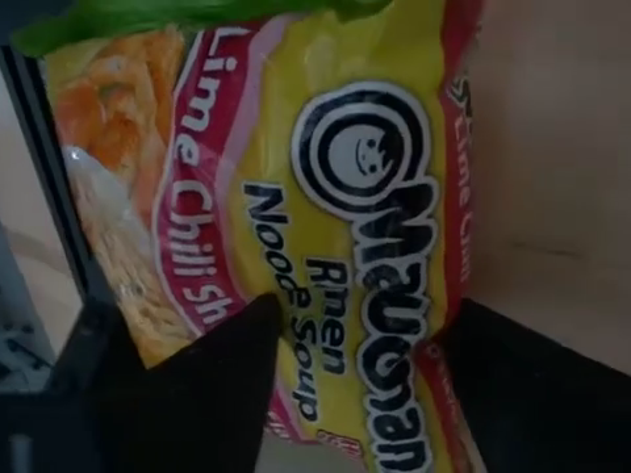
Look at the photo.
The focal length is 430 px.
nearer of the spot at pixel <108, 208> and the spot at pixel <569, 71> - the spot at pixel <569, 71>
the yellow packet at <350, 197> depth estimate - 0.081 metres
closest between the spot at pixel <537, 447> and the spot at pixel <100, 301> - the spot at pixel <537, 447>
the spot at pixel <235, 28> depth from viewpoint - 0.080 metres
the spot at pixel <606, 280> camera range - 0.098 metres
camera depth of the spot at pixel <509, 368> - 0.072 metres
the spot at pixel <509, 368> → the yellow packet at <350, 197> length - 0.041 metres
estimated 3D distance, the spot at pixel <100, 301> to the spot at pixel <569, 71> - 0.160 metres
